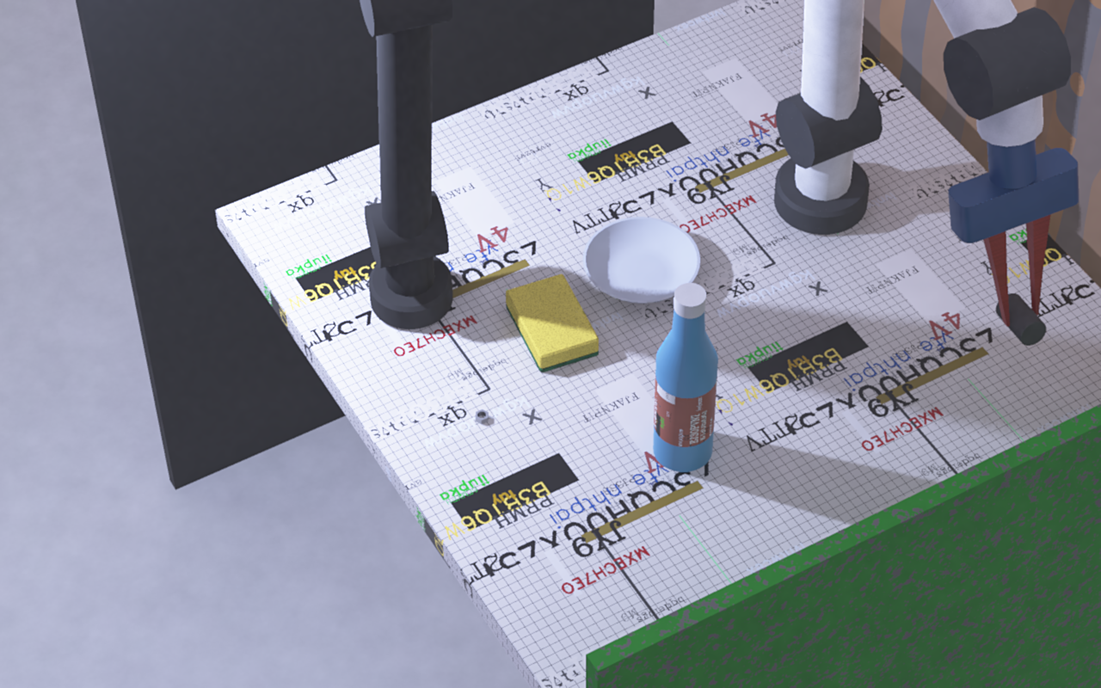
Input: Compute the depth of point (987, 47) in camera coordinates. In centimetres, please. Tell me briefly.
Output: 225 cm from the camera.
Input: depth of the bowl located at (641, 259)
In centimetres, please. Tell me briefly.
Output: Around 274 cm.
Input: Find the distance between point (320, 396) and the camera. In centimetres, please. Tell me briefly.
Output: The camera is 366 cm from point (320, 396).
